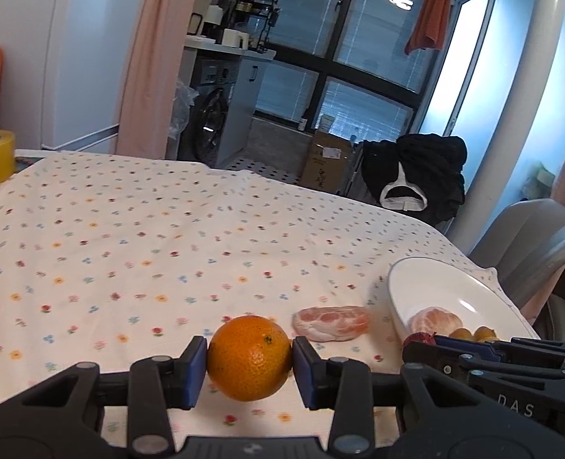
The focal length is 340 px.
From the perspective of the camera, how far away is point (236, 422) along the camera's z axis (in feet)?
0.59

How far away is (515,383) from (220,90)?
1913 mm

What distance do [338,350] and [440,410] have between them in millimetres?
205

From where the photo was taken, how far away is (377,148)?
1.24 meters

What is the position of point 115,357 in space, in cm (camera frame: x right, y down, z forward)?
(-10.5, 8.0, 18.8)

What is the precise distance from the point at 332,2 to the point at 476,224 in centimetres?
215.5

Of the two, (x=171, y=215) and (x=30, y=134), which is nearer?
(x=171, y=215)

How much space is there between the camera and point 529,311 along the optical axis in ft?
3.46

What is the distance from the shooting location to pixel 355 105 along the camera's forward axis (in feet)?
8.74

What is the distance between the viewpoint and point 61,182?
1.126 ft

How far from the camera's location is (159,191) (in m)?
0.40

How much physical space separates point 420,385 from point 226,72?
1967 millimetres

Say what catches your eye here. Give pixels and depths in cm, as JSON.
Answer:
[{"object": "tablecloth", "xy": [144, 241], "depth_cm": 30.0}, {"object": "orange", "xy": [249, 357], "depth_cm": 13.0}]

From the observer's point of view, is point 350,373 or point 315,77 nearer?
point 350,373

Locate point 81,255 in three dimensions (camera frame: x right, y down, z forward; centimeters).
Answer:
(-17.1, 1.9, 25.8)

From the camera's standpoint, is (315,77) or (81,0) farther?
(315,77)

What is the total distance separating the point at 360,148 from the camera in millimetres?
1384

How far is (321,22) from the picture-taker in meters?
2.42
